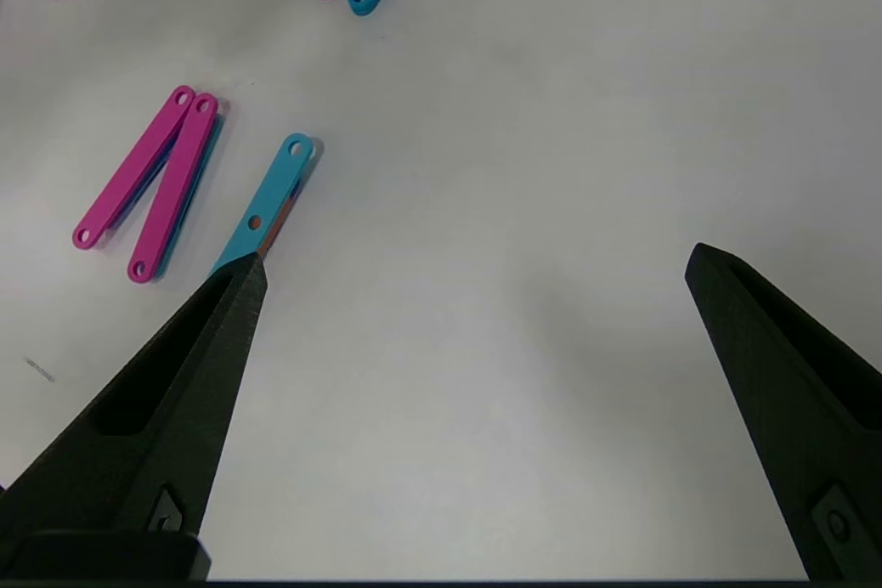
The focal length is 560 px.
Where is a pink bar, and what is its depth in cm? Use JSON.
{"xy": [189, 144], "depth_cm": 35.1}
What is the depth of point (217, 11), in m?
0.389
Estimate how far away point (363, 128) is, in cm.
33.0
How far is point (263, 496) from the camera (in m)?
0.295
